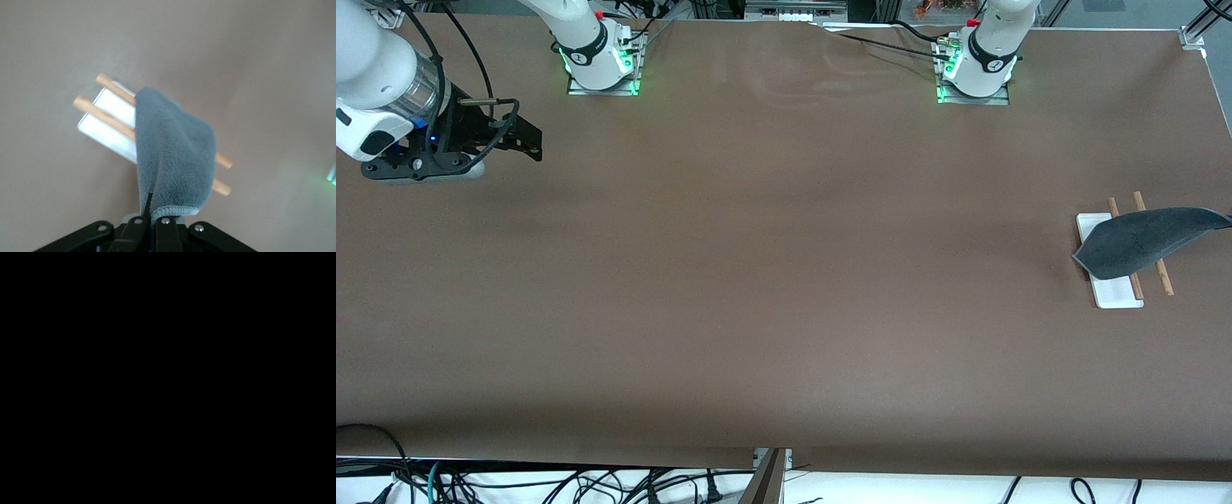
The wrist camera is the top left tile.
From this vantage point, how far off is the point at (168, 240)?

approx. 93 mm

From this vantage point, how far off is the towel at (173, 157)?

approx. 151 mm

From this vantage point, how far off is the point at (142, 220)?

approx. 117 mm

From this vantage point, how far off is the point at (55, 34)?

approx. 350 mm

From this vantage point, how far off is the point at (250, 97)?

approx. 455 mm

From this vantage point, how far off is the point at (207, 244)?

approx. 97 mm

